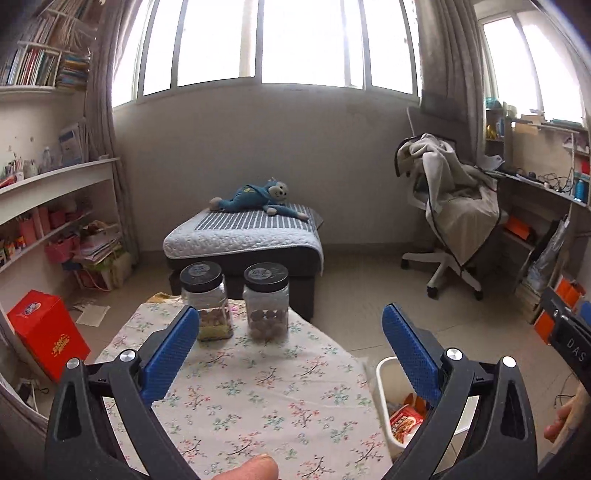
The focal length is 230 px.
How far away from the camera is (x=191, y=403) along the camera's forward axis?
318 millimetres

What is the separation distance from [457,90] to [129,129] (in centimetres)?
213.1

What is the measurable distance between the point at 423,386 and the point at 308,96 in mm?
1349

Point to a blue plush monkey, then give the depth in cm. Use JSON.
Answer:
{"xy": [255, 198], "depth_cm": 101.3}

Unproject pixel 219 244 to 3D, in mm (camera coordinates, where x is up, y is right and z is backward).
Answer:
(1, -238, -738)

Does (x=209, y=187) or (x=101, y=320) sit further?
(x=209, y=187)

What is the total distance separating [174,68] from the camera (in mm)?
926

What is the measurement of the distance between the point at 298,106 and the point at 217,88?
477 millimetres

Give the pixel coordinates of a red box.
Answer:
(46,333)

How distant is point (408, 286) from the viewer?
1.12m

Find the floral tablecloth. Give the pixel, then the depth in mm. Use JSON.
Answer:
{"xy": [258, 390], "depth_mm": 363}

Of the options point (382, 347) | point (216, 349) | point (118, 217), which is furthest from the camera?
point (118, 217)

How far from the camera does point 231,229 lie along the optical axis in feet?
2.63

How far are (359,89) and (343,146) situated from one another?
383 millimetres

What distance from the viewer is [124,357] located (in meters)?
0.06

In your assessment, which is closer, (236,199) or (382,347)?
(382,347)

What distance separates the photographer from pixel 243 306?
0.60 m

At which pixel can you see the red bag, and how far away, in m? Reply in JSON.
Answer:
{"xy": [405, 423], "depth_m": 0.351}

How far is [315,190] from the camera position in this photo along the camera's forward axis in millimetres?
1292

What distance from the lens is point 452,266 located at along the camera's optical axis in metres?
1.09

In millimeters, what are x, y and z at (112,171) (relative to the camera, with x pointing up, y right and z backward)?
(438, -1068, -1002)
